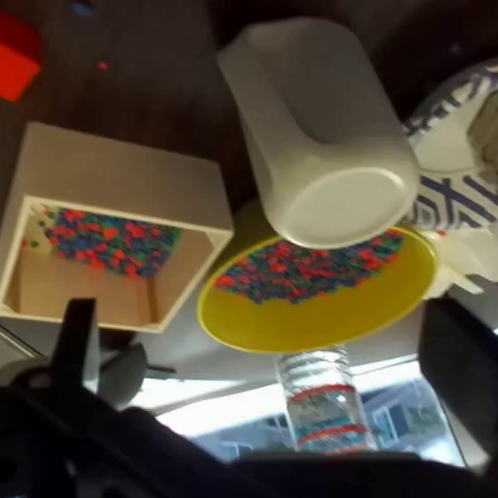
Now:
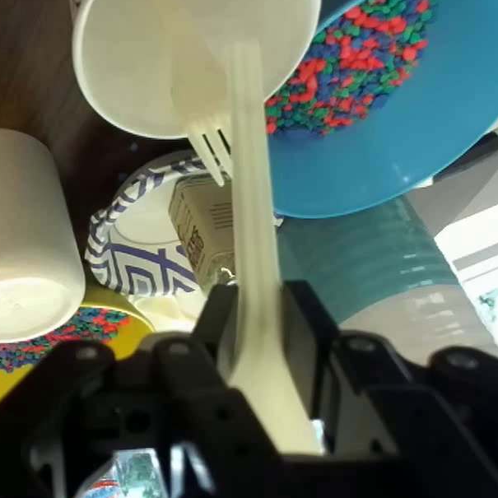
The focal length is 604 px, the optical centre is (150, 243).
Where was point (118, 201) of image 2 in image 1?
[440, 105]
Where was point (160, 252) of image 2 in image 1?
[445, 182]
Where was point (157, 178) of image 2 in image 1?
[495, 77]
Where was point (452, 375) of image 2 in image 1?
on the gripper
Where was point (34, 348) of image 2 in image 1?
[288, 281]
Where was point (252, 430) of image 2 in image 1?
on the gripper
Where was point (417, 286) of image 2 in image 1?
out of view
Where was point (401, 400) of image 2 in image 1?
on the gripper
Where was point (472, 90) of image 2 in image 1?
out of view
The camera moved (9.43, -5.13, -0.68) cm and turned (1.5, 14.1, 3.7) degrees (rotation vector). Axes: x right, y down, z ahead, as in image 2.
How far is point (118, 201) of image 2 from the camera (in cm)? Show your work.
Match in image 1: (440, 105)
Lens distortion: small
Without the rotation = (440, 105) rotated by (-1.5, -14.1, -3.7) degrees = (264, 119)
Shift in x = 264 - 118 = 146 px
Pixels from centre = 264 - 150 = 114 px
Depth = (focal length · move right - pixels from centre · move ahead) / shift = (604 · 9.43 - 114 · (-0.68)) / 146 = (5695.72 - (-77.52)) / 146 = 5773.24 / 146 = 39.5 cm
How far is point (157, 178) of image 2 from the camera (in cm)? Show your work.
Match in image 1: (495, 77)
Lens distortion: small
Without the rotation = (495, 77) rotated by (-1.5, -14.1, -3.7) degrees = (308, 94)
Shift in x = 308 - 157 = 151 px
Pixels from centre = 308 - 150 = 158 px
Depth = (focal length · move right - pixels from centre · move ahead) / shift = (604 · 9.43 - 158 · (-0.68)) / 151 = (5695.72 - (-107.44)) / 151 = 5803.16 / 151 = 38.4 cm
